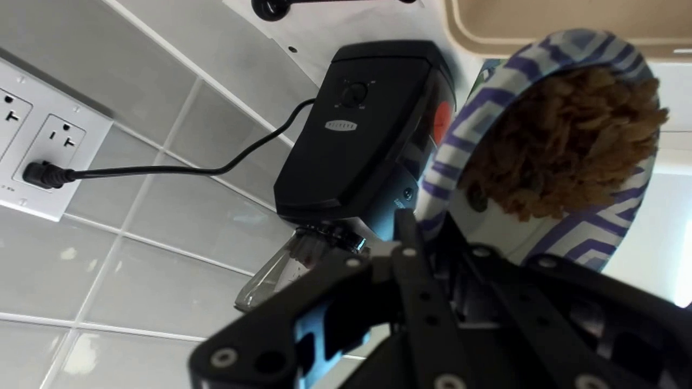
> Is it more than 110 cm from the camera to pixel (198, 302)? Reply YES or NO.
NO.
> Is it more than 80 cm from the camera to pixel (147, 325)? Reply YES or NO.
NO.
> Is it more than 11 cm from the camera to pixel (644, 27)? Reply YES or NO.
YES.
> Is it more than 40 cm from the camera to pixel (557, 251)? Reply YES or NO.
NO.
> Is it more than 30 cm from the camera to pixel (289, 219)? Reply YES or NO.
YES.
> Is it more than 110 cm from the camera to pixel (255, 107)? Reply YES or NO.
NO.
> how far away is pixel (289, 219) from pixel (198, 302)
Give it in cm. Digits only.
19.7
